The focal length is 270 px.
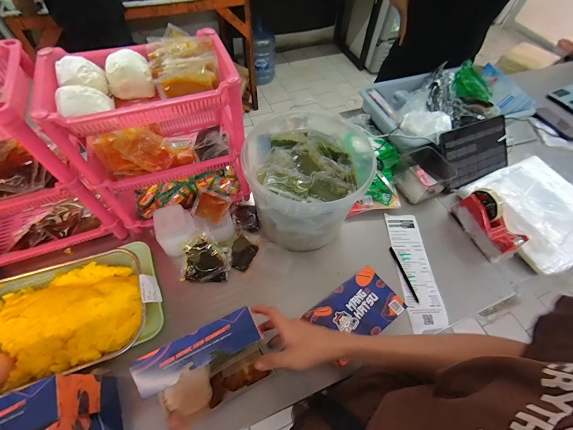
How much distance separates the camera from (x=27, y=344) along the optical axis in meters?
0.47

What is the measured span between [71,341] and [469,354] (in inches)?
24.82

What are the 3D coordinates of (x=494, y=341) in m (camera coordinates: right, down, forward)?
(0.276, 0.167, 0.360)

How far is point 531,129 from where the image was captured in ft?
2.97

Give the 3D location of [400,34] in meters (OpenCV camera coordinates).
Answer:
(0.447, -0.706, 1.071)

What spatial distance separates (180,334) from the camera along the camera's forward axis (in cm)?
55.7

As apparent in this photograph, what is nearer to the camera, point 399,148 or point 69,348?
point 69,348

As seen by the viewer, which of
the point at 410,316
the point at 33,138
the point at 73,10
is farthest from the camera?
the point at 73,10

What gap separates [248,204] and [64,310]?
1.379 ft

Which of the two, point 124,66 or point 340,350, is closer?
point 340,350

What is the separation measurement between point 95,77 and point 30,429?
50.6 cm

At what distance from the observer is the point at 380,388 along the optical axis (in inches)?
16.02

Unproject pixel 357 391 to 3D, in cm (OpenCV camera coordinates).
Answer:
(11.2, 28.2, 43.4)

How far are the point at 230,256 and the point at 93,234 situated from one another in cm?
30.2

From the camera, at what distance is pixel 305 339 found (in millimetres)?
427

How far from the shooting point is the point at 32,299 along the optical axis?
0.52 m

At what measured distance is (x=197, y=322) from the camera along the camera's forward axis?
57.3 centimetres

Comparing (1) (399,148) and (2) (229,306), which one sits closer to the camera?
(2) (229,306)

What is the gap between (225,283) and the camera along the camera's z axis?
60.6cm

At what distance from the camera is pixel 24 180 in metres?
0.49

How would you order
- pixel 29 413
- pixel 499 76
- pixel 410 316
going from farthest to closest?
pixel 499 76 → pixel 410 316 → pixel 29 413

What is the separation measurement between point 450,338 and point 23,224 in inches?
35.83

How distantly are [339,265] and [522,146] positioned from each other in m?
0.76
